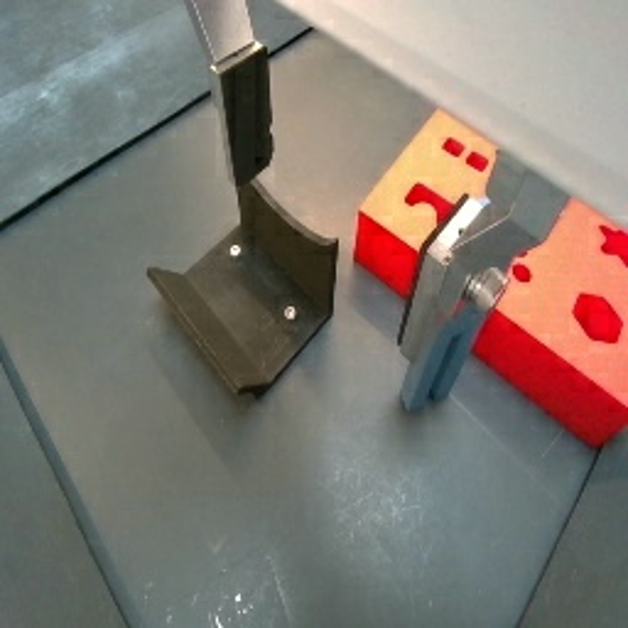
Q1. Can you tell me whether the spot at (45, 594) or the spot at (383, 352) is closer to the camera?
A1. spot at (45, 594)

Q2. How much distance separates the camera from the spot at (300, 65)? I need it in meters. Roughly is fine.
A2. 0.52

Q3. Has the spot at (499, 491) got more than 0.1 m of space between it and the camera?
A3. Yes.

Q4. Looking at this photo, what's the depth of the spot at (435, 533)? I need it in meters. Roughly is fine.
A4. 0.27

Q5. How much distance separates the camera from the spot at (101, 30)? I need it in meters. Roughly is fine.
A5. 0.55

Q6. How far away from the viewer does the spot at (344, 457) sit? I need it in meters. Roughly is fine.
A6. 0.29

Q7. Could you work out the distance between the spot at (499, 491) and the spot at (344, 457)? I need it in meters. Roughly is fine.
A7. 0.11

